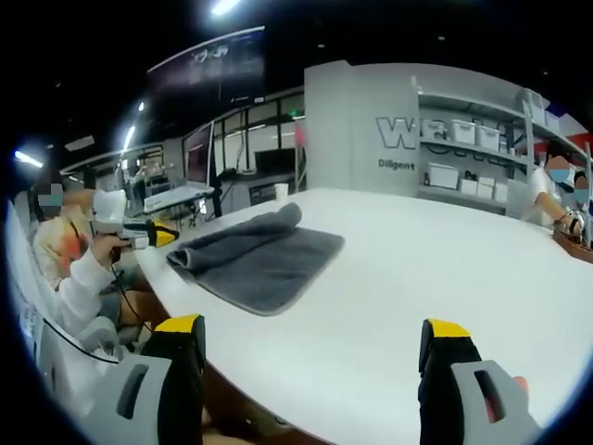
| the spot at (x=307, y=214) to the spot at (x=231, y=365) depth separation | 0.56 metres. |
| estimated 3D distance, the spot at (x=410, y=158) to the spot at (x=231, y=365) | 2.88 metres. |
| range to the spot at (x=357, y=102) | 2.37 metres. |
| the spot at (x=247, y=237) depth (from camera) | 0.45 metres. |
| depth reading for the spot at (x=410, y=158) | 2.32 metres. |
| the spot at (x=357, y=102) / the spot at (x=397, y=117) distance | 0.63 metres. |
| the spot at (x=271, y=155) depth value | 3.32 metres. |
